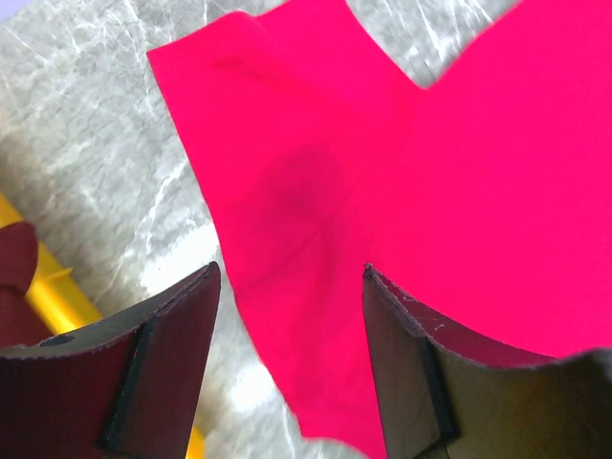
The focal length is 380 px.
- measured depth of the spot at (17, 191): 27.1 centimetres
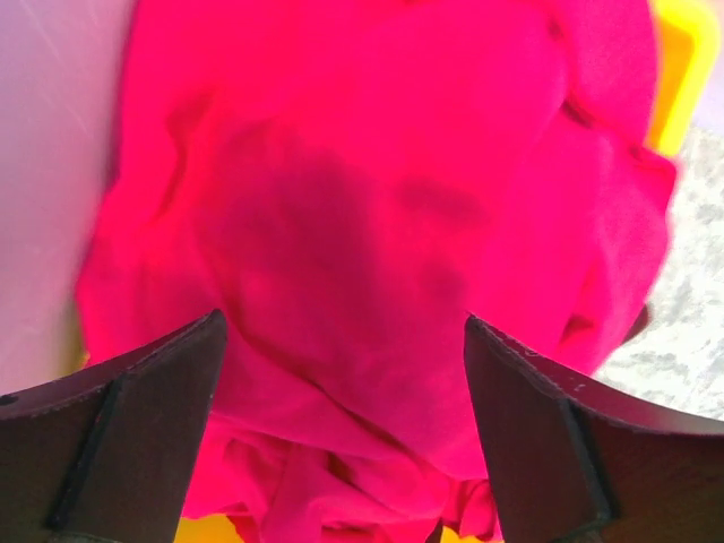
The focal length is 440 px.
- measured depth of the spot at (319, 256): 16.9 centimetres
